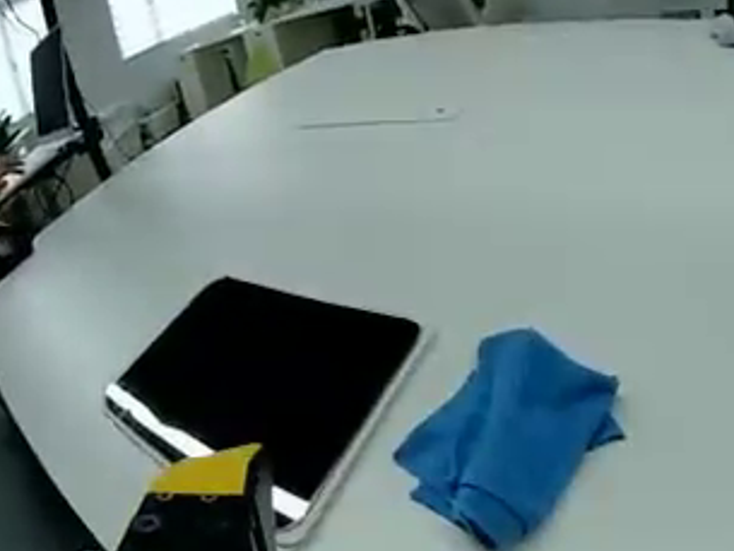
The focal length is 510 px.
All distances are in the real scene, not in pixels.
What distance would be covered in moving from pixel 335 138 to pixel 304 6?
420.7 cm

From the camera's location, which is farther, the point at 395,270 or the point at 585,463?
the point at 395,270

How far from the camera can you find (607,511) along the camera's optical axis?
0.187 m

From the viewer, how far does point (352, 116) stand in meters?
0.745

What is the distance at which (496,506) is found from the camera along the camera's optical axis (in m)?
0.188

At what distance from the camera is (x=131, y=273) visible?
54.9 cm

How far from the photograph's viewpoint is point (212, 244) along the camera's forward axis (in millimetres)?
533

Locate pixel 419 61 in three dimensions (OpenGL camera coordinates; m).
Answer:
(0.089, 0.424, -0.944)

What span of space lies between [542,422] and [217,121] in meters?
1.002

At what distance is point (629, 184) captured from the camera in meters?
0.380

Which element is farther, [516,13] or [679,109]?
[516,13]

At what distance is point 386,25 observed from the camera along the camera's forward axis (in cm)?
372.9

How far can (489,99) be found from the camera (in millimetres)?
642

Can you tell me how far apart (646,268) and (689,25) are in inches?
32.65

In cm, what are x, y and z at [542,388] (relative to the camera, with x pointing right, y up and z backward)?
(8.2, -5.6, -22.9)

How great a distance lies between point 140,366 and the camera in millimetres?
386

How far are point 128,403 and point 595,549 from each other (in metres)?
0.331

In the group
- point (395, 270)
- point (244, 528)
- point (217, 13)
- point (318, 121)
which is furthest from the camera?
point (217, 13)

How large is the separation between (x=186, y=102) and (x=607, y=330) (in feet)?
17.028

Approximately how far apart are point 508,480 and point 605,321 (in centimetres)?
12.9

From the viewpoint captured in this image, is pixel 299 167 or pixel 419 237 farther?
pixel 299 167

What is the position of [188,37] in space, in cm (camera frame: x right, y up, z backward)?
(-205.8, 238.5, -474.7)

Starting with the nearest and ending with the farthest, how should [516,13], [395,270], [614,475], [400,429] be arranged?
1. [614,475]
2. [400,429]
3. [395,270]
4. [516,13]
